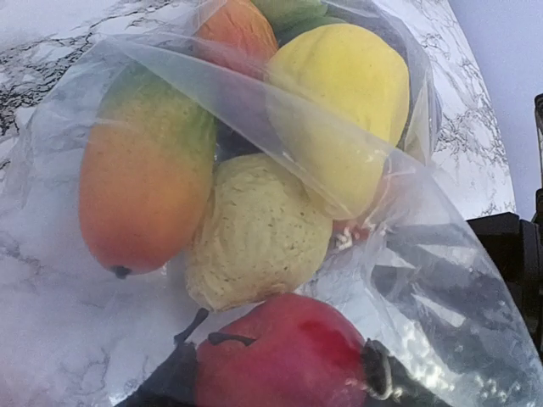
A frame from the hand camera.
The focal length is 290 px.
Estimate the distance between the camera and point column 469, row 162. Give it in cm. Use a full sentence. Point column 469, row 162 lies at roughly 35.4 cm from the camera.
Give the depth of point column 445, row 66 relative to the camera. Give it in cm. Tell me briefly. The depth of point column 445, row 66 is 36.6 cm.
Give the depth of point column 151, row 277 relative to the camera. Give it in cm. Use a full sentence. Relative to the camera, point column 151, row 277 sits at a depth of 14.7 cm.
